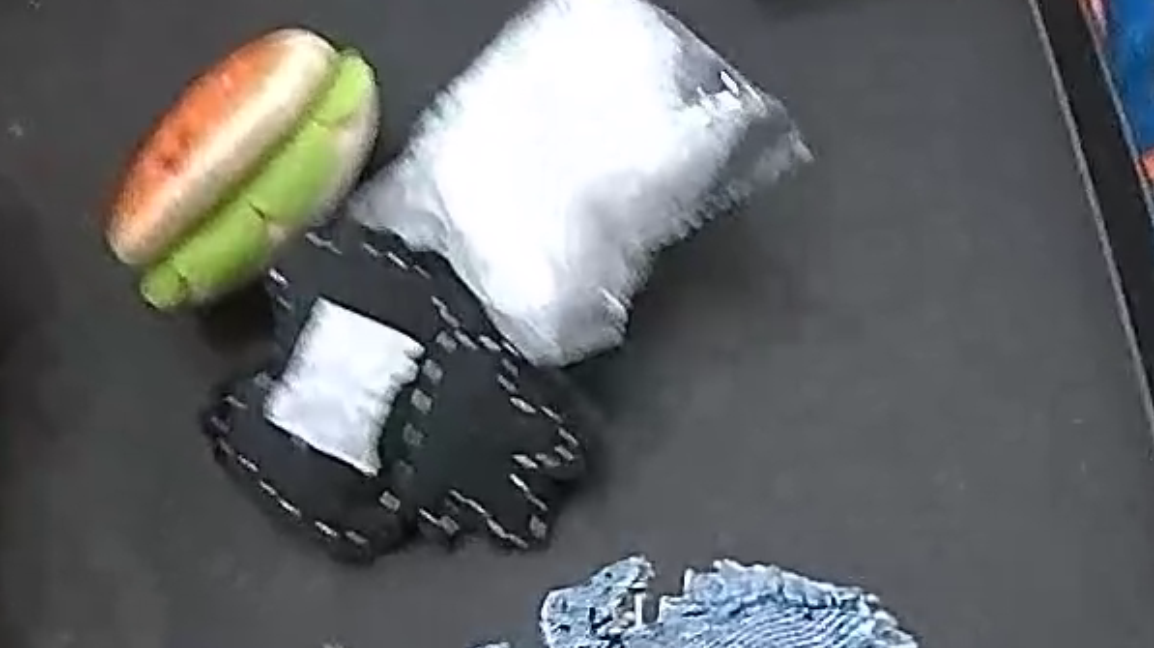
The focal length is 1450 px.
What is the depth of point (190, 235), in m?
0.259
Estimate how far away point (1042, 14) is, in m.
0.268
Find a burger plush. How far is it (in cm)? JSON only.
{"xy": [265, 140], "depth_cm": 25.4}
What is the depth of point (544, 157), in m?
0.244
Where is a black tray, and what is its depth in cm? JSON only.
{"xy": [921, 376], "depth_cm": 24.5}
